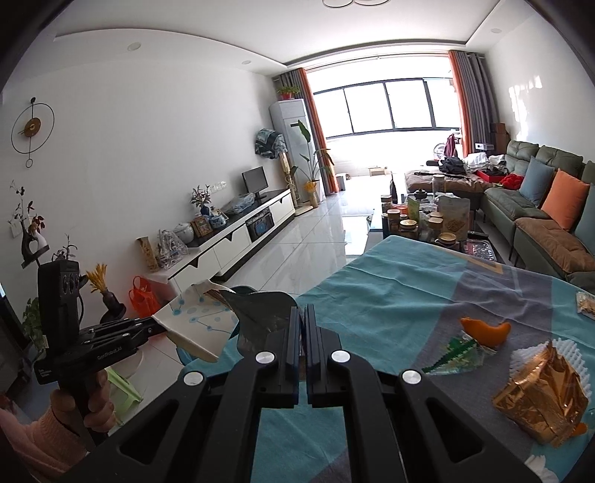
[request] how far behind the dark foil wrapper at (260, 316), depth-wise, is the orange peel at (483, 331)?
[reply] The orange peel at (483, 331) is 0.03 m farther back.
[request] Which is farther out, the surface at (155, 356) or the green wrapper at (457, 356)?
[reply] It would be the surface at (155, 356).
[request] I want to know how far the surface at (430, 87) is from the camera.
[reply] Approximately 3.11 m.
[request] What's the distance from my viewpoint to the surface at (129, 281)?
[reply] It's roughly 1.40 m from the lens.
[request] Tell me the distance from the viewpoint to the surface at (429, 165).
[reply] 3.07 m, roughly.
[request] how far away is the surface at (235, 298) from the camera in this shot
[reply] 0.16 m, roughly.
